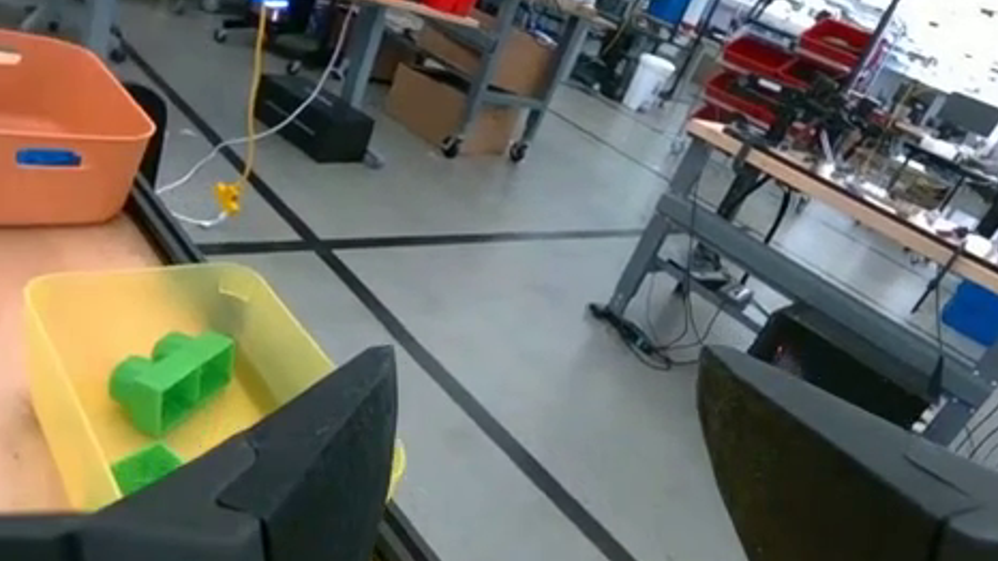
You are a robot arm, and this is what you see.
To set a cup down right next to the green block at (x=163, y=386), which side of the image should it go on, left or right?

left

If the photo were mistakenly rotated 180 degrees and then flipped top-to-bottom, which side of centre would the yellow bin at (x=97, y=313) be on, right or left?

right

